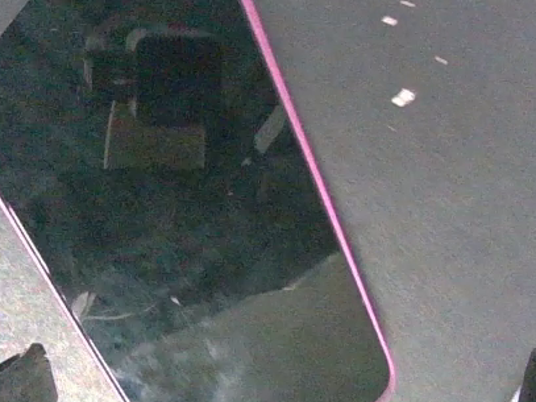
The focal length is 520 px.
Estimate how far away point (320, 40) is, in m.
0.13
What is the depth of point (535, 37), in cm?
14.8
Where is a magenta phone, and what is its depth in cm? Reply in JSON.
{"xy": [123, 108], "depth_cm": 12.8}
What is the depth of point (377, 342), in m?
0.16
